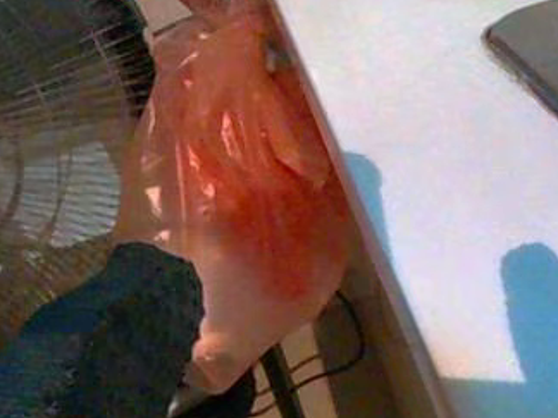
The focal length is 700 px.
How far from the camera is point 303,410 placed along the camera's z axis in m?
1.013

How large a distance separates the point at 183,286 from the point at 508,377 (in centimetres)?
8.2

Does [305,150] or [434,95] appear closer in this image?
[434,95]

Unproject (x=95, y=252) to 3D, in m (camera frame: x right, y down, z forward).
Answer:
(-0.150, 0.035, 0.594)

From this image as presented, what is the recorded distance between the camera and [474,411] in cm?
14.2

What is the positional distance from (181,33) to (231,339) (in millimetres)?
236

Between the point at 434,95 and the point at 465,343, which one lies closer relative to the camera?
the point at 465,343

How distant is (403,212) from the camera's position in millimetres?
195

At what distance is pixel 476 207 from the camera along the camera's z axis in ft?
0.614

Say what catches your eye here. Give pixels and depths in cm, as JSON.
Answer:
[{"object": "orange bag", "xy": [245, 169], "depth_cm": 49.6}]

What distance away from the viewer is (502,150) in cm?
20.1

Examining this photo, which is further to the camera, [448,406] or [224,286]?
[224,286]

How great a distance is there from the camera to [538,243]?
0.557 ft

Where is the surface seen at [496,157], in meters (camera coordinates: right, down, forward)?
(0.065, -0.016, 0.199)

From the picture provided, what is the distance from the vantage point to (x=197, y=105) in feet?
1.619

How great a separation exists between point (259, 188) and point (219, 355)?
5.24 inches

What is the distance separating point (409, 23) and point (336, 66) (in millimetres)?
38

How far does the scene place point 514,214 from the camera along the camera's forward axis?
180 millimetres
